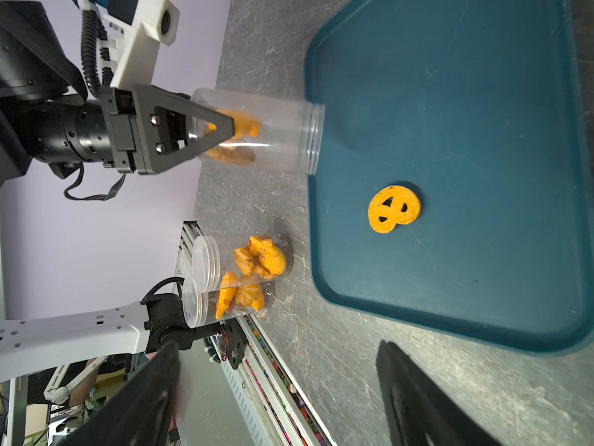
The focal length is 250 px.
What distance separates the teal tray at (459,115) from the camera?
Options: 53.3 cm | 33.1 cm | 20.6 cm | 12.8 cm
20.6 cm
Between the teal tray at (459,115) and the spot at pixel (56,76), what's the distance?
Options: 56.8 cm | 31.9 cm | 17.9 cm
31.9 cm
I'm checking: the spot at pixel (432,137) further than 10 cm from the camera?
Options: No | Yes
Yes
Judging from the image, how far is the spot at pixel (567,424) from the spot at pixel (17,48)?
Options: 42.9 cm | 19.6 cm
42.9 cm
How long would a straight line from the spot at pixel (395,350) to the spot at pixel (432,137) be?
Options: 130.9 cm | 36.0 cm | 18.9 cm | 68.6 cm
18.9 cm
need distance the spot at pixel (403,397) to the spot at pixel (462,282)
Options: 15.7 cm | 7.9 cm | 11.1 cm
15.7 cm
